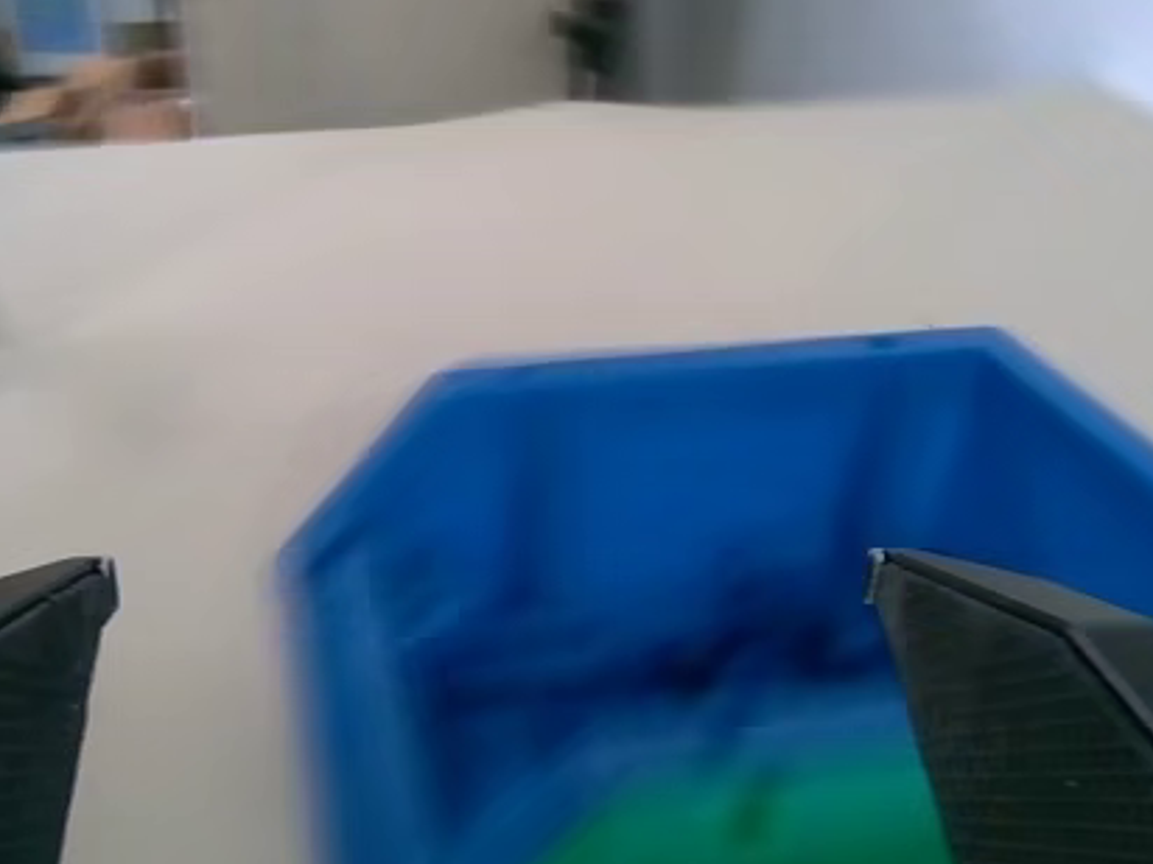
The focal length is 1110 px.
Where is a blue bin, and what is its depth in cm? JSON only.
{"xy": [580, 585], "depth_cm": 26.8}
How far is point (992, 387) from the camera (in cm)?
26.4
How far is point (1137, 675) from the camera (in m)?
0.070
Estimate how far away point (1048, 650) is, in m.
0.075
